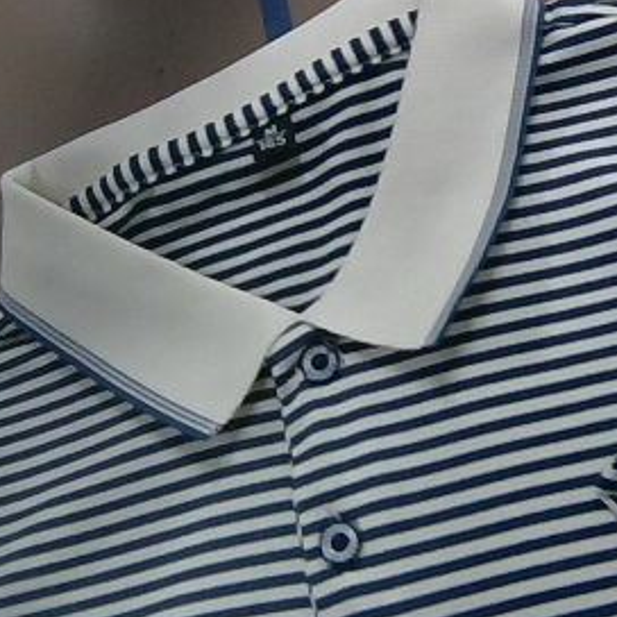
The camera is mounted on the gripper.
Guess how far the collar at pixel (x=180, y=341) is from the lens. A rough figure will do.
0.31 metres

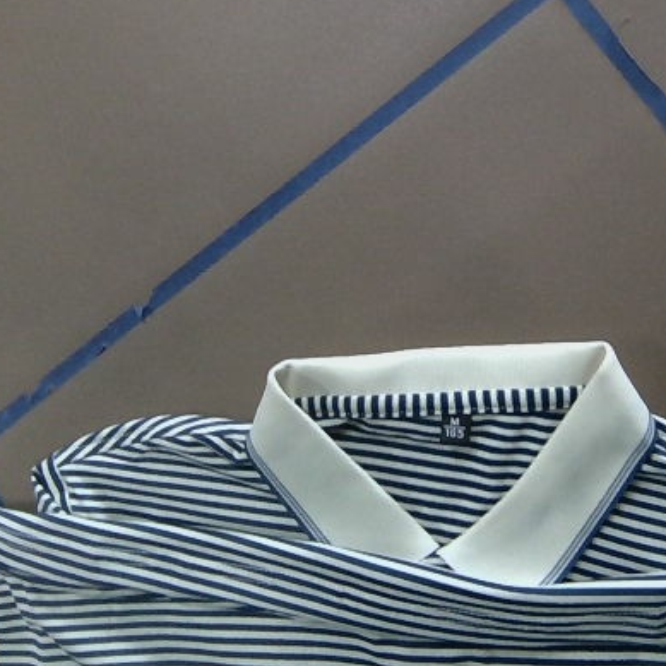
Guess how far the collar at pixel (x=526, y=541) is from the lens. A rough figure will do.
0.35 metres

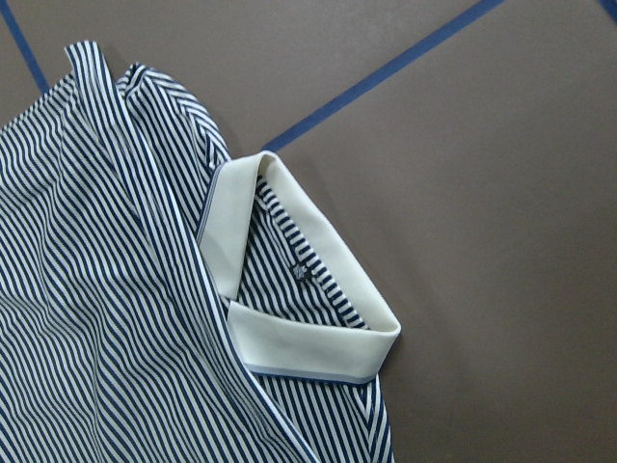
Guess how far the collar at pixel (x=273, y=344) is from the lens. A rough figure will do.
0.33 metres

